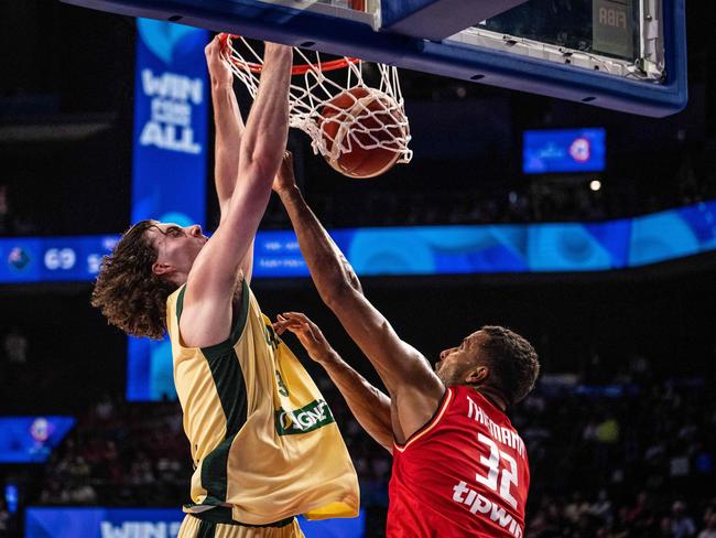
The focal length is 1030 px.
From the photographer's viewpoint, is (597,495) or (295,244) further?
(295,244)

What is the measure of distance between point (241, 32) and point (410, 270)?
15.4 metres

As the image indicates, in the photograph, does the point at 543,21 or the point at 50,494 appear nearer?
the point at 543,21

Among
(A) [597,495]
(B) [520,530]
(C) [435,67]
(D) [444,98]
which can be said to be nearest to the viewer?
(C) [435,67]

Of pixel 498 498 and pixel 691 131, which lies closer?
pixel 498 498

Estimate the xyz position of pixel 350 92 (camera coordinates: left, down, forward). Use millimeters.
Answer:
(25, -614, 3584)

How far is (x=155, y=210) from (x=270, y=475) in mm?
11652

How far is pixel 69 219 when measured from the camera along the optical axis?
21.2 meters

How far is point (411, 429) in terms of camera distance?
3.32 metres

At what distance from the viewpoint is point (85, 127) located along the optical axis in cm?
2070

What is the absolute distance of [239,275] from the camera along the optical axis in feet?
9.78

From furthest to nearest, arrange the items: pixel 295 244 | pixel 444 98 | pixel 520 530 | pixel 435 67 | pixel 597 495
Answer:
1. pixel 444 98
2. pixel 295 244
3. pixel 597 495
4. pixel 520 530
5. pixel 435 67

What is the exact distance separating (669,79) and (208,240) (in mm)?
1577

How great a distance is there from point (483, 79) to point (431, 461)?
119 centimetres

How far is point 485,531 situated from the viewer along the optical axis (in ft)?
10.7

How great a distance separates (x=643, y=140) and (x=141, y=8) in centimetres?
1934

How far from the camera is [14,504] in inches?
452

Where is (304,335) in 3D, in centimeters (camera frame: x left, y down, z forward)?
(19, 24, 366)

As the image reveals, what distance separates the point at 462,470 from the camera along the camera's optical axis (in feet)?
10.7

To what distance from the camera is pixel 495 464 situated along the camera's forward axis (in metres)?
3.37

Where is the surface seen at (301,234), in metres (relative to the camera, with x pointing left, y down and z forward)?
(0.18, -0.11, 3.34)

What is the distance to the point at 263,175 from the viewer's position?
111 inches

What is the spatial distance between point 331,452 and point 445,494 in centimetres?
43
